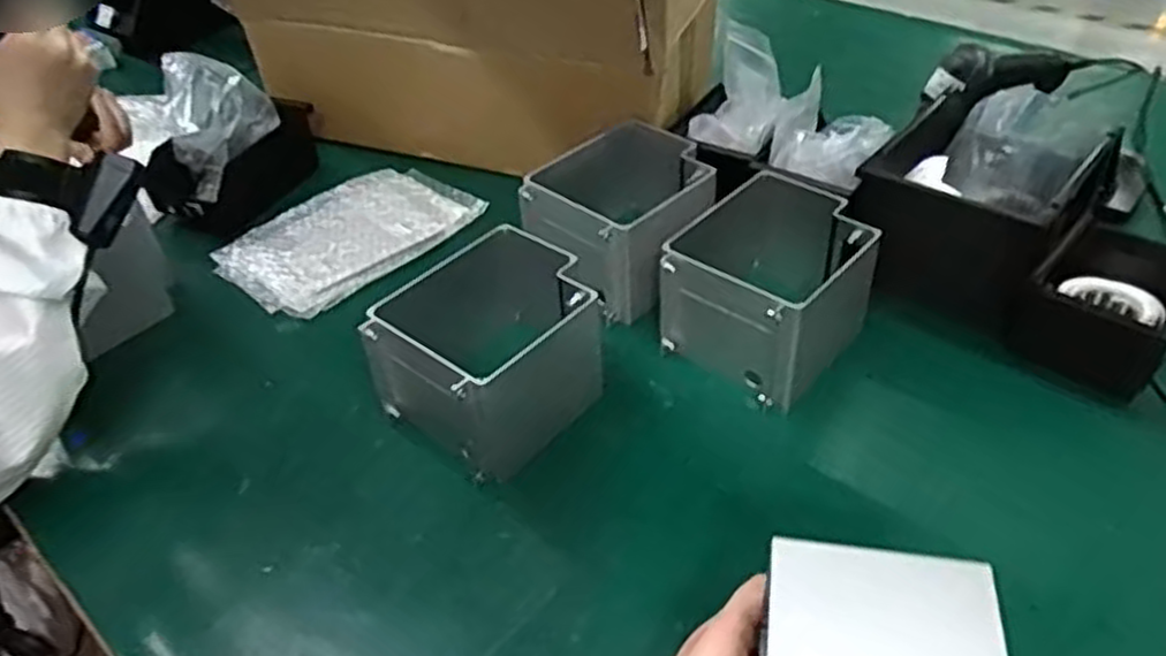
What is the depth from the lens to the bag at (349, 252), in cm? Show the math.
Opposite edges: (210, 256), (487, 204)
Actual size across the view: about 28.9 cm
Size in pixels = sqrt((487 - 210)^2 + (256 - 204)^2) = 282 px
Focal length: about 850 px
Depth = focal length * actual size / size in pixels = 850 * 28.9 / 282 = 87.1 cm
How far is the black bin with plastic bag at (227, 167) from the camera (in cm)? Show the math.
Opposite edges: (221, 62), (222, 240)
Actual size across the view: about 19.0 cm
Size in pixels = sqrt((222 - 221)^2 + (240 - 62)^2) = 178 px
Depth = focal length * actual size / size in pixels = 850 * 19.0 / 178 = 90.7 cm
